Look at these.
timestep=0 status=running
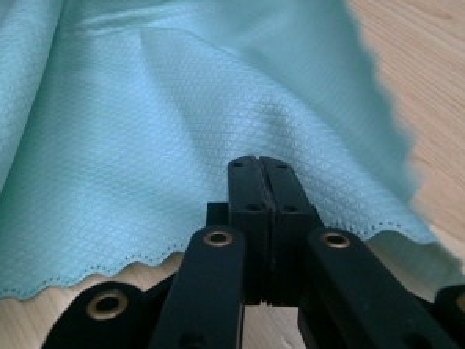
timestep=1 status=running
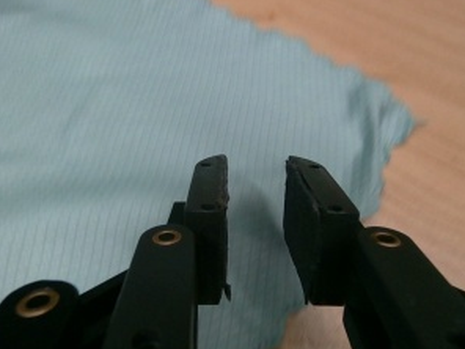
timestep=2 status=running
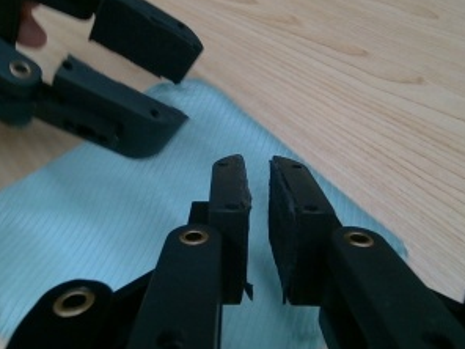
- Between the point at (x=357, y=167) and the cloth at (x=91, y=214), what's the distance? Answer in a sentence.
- I'd say 11.4 cm.
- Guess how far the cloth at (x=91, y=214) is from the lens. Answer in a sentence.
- I'd estimate 14.0 cm.
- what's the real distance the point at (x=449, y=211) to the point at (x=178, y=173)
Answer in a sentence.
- It comes to 11.2 cm.
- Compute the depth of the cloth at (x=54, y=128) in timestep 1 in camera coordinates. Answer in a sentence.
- I'd estimate 13.2 cm.
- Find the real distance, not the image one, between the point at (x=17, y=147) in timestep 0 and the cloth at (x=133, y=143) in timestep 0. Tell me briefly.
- roughly 3.8 cm
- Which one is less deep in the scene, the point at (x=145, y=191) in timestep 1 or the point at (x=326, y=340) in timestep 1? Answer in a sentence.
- The point at (x=326, y=340) in timestep 1 is nearer.
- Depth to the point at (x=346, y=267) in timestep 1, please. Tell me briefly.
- Looks like 7.3 cm.
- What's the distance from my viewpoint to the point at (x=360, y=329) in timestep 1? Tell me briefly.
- 6.6 cm, roughly.
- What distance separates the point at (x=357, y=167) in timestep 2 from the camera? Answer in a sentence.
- The camera is 14.9 cm from the point at (x=357, y=167) in timestep 2.
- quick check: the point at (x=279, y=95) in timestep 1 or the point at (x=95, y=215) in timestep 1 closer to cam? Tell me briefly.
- Should be the point at (x=95, y=215) in timestep 1.
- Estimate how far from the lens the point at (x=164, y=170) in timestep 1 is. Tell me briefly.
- Maybe 12.6 cm.
